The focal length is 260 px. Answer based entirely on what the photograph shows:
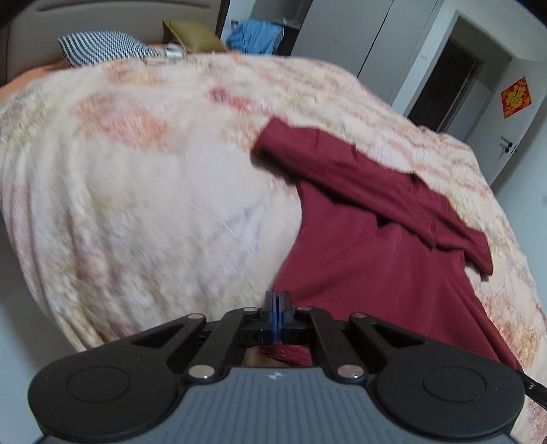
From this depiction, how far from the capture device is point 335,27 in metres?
2.018

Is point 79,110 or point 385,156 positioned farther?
point 385,156

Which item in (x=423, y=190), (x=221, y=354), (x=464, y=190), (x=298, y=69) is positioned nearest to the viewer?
(x=221, y=354)

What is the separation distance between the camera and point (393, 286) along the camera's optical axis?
0.259 meters

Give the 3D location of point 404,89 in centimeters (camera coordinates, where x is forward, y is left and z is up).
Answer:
(219.9, -141.8, 162.6)

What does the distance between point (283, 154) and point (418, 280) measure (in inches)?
9.82

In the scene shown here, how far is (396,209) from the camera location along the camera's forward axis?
37.0cm

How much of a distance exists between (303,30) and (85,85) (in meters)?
2.776

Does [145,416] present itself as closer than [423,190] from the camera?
Yes

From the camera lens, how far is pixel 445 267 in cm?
33.6

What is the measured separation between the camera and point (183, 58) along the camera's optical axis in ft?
2.174

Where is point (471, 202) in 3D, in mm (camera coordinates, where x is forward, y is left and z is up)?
(649, -647, 114)

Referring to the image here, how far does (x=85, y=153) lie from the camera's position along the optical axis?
0.852 ft

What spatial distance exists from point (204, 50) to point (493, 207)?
1742 millimetres

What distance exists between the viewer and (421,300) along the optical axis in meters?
0.253

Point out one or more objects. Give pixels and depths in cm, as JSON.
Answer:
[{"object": "floral bed cover", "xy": [154, 205], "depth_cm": 25.0}, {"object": "dark red garment", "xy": [376, 260], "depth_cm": 27.1}]

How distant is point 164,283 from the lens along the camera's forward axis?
218 millimetres

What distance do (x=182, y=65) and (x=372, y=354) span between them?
0.861 metres
